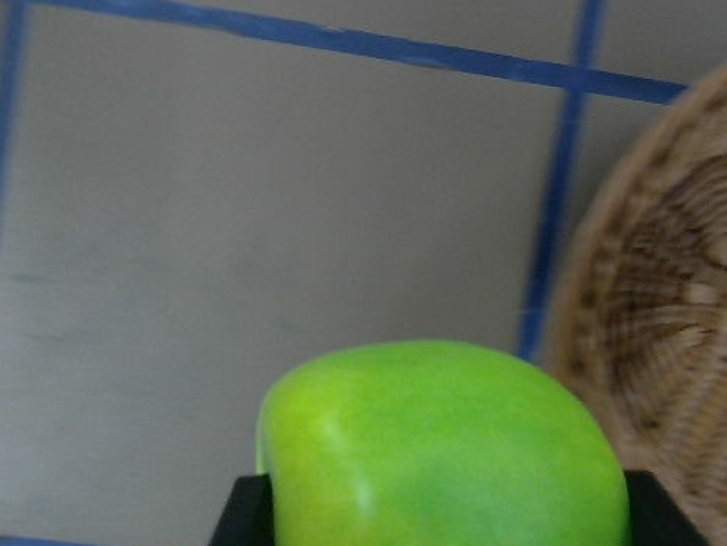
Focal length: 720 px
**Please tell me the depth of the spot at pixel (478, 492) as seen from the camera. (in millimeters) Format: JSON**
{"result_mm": 145}

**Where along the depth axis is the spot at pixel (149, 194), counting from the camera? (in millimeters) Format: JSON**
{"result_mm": 305}

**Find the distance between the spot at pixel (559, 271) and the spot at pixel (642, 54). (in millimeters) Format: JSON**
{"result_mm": 100}

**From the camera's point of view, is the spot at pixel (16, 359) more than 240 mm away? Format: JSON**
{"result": true}

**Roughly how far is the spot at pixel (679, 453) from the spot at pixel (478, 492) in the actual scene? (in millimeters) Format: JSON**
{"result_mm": 208}

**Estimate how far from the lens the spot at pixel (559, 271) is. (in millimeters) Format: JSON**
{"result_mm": 314}

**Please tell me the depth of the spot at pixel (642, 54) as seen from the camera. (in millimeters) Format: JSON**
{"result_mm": 302}

